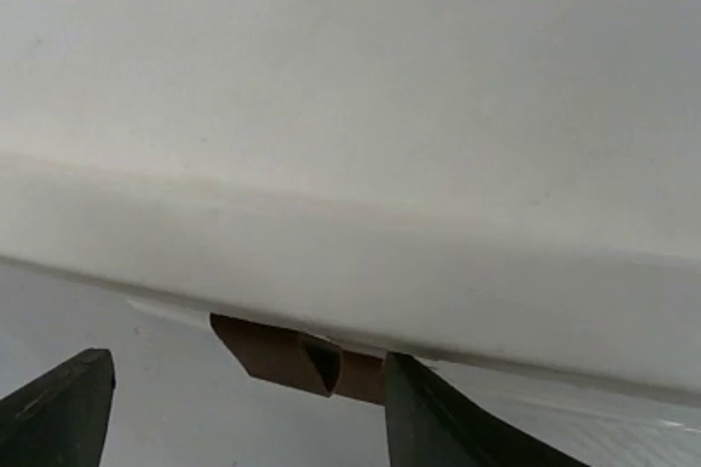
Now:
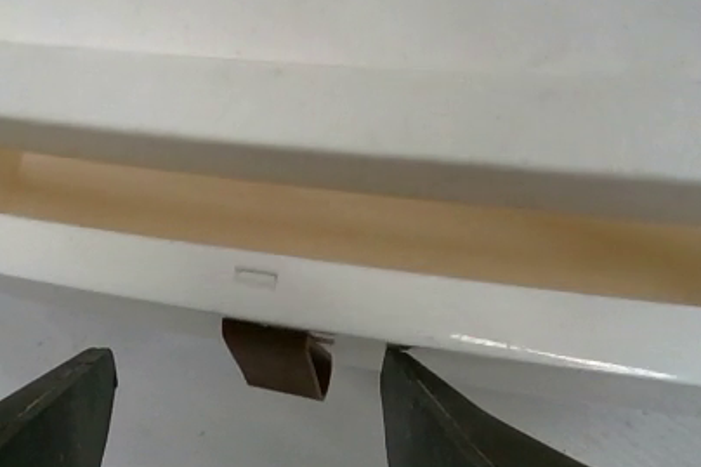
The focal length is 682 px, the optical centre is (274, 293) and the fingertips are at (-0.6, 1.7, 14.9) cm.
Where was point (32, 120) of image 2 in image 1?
out of view
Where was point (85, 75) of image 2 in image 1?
[15, 194]
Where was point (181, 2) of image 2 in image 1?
[128, 101]
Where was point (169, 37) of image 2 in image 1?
[113, 142]
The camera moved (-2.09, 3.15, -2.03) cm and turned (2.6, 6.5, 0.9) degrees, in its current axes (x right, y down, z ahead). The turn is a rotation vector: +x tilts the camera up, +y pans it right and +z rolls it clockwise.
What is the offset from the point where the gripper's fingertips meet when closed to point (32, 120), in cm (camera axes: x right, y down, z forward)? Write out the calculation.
Same point in image 1: out of view, so can't triangulate
Estimated depth ≈ 13.2 cm
Right of the camera = (x - centre x) · depth / focal length = (32 - 274) · 13.2 / 682 = -4.7 cm
Down from the camera = (y - centre y) · depth / focal length = (120 - 293) · 13.2 / 682 = -3.3 cm
Offset = (right, down, depth) - fingertips = (-4.7, -3.3, 13.2) - (-0.6, 1.7, 14.9) = (-4.1, -5.0, -1.7) cm
Is that point where the fingertips would close? no
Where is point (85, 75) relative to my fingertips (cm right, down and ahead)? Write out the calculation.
Same point in image 1: (15, 194)
Lens distortion: small
Without the rotation = (15, 194) rotated by (-2.6, -6.5, -0.9) degrees = (-78, 226)
Parallax in x = -78 - 85 = -163 px
Pixels from centre = -78 - 274 = -352 px
Depth = (focal length · move right - pixels from centre · move ahead) / parallax = (682 · (-2.09) - (-352) · (-2.03)) / (-163) = (-1425.38 - 714.56) / (-163) = -2139.94 / (-163) = 13.1 cm
Right of the camera = (x - centre x) · depth / focal length = (85 - 274) · 13.1 / 682 = -3.6 cm
Down from the camera = (y - centre y) · depth / focal length = (75 - 293) · 13.1 / 682 = -4.2 cm
Offset = (right, down, depth) - fingertips = (-3.6, -4.2, 13.1) - (-0.6, 1.7, 14.9) = (-3.0, -5.9, -1.8) cm
Is that point where the fingertips would close? no
